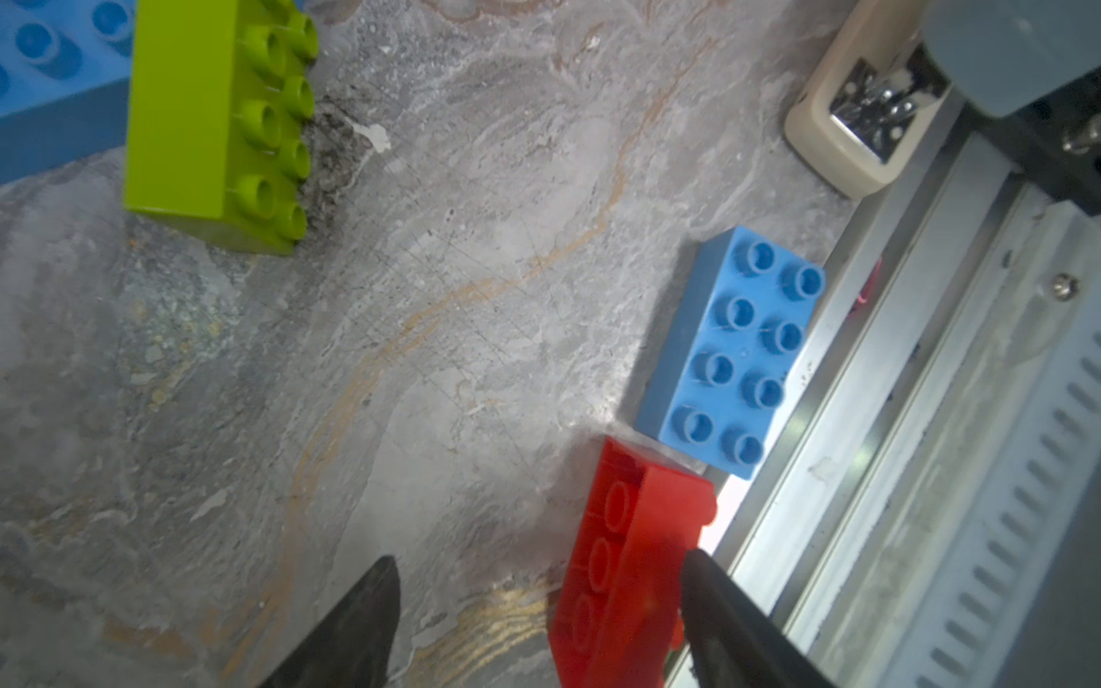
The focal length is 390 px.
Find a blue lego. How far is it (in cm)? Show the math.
Location: (733, 351)
Edges: (692, 457), (772, 242)
Apparent size = √((772 - 692)² + (457 - 242)²) = 229 px
Real size ≈ 6.1 cm
Distance = focal length × real size / apparent size = 390 × 6.1 / 229 = 10.4 cm
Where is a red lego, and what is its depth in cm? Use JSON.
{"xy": [624, 565], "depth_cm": 9.4}
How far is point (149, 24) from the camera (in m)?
0.080
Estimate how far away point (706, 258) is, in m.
0.122
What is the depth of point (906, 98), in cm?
11.9
